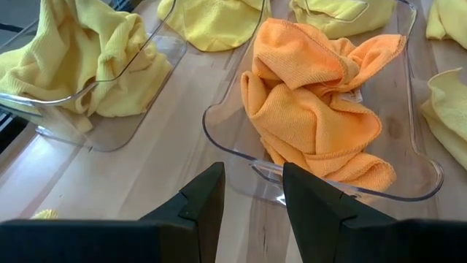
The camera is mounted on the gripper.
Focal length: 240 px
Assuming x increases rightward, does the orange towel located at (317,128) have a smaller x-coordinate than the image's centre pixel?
no

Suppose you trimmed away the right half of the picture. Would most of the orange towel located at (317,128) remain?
no

